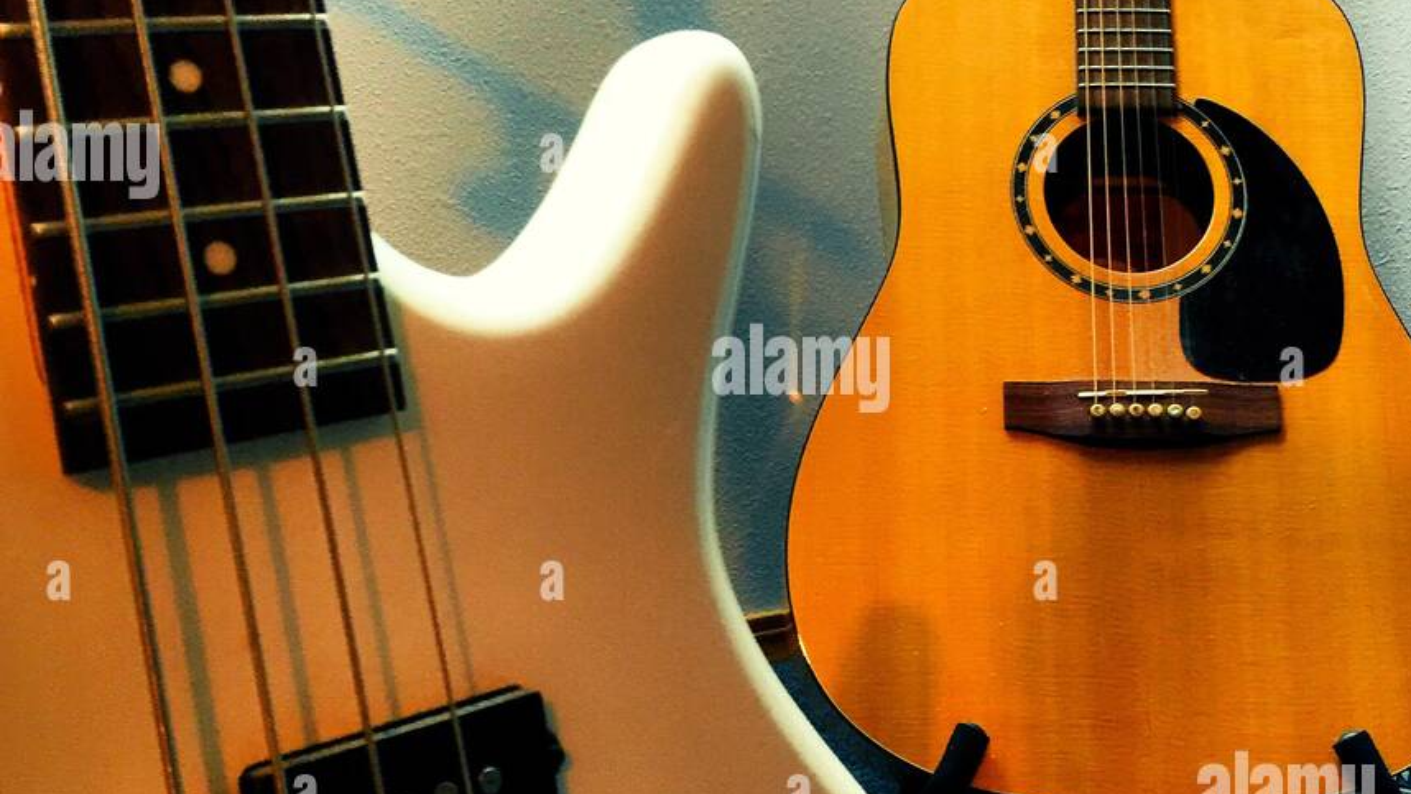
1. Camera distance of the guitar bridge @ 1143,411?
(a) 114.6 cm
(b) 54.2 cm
a
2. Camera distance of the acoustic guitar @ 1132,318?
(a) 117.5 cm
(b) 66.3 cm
a
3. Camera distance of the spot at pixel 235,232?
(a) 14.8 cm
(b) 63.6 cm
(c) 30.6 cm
b
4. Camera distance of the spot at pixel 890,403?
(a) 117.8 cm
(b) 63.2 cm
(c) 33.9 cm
a
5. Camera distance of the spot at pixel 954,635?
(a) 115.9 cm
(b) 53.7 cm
a
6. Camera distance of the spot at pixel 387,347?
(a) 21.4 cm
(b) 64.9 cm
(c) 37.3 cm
b
